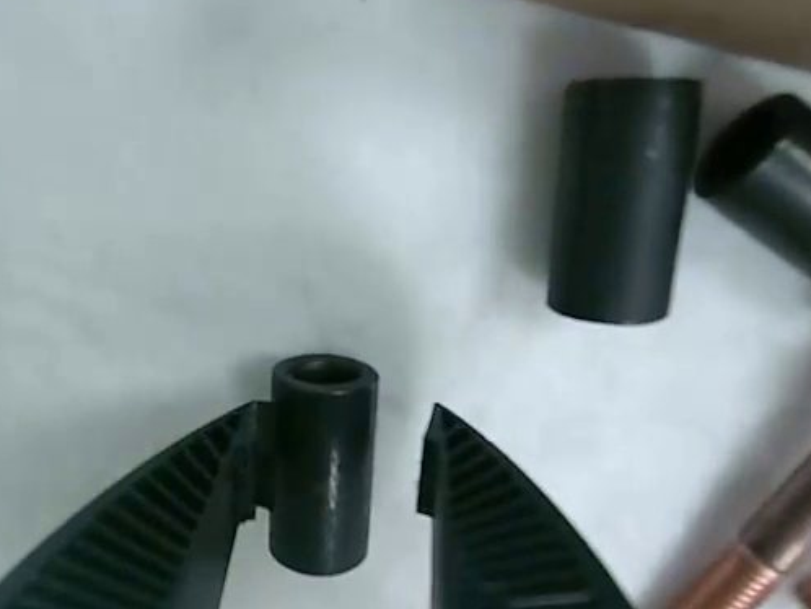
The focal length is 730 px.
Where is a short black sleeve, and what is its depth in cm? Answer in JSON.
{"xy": [324, 464], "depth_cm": 11.6}
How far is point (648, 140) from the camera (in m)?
0.100
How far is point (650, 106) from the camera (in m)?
0.099
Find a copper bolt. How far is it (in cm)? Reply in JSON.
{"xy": [740, 575], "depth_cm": 12.4}
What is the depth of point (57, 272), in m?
0.130
